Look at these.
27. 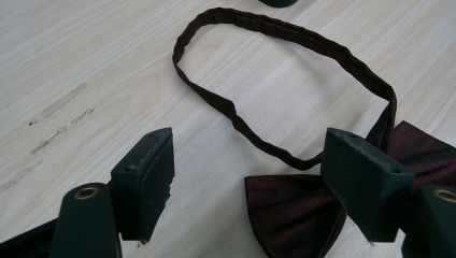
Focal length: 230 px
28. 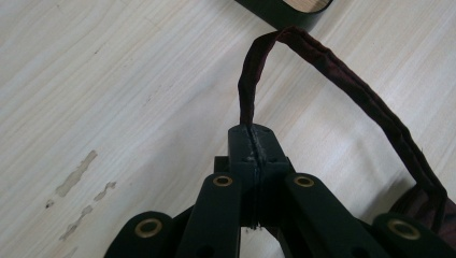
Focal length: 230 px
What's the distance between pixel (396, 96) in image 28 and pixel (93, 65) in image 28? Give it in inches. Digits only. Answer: 9.4
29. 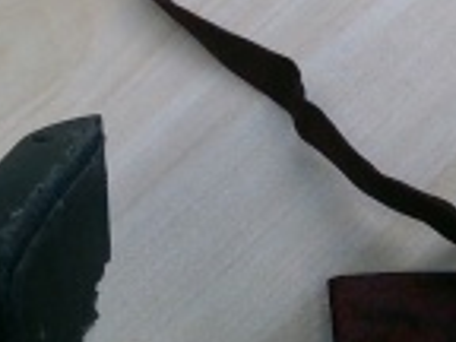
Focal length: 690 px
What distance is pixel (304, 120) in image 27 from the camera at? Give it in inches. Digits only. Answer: 6.3
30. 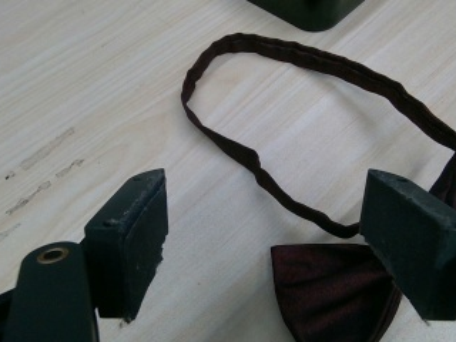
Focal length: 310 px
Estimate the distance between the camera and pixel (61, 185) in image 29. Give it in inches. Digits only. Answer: 3.3
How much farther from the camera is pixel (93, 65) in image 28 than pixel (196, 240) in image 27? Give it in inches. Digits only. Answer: 1.8
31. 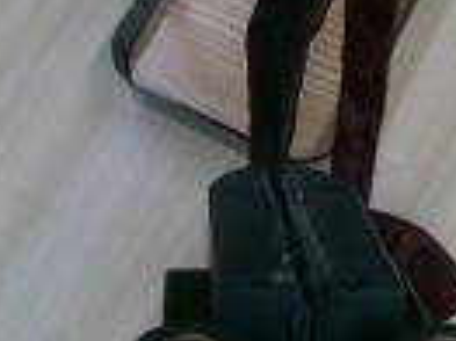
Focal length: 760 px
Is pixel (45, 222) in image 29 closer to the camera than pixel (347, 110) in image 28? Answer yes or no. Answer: yes
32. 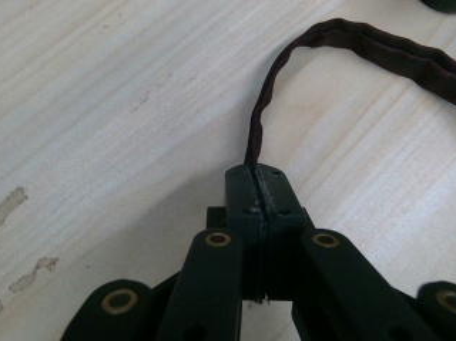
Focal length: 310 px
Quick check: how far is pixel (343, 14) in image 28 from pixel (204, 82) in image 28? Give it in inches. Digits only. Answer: 5.1
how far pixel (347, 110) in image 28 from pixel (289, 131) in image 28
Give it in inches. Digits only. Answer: 2.0
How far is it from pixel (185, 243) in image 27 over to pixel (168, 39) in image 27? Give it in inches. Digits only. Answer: 6.3
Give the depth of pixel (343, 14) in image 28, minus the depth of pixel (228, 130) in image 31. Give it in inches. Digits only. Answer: -4.0
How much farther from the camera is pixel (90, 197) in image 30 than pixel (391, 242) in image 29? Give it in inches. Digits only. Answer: 1.1
